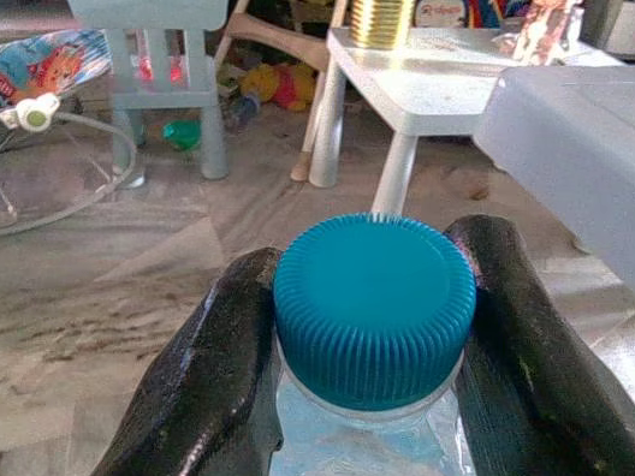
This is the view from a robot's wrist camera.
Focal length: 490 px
Q1. Kindly provide the distance between the point at (217, 353) and the point at (118, 341). [meters] Roughly is fine. Format: JSON
A1. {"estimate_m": 1.02}

Q2. Give a pixel on a blue ribbed cap, and its distance along the optical axis in meters. Format: JSON
A2. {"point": [373, 307], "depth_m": 0.07}

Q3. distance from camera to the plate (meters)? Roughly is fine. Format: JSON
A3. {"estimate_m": null}

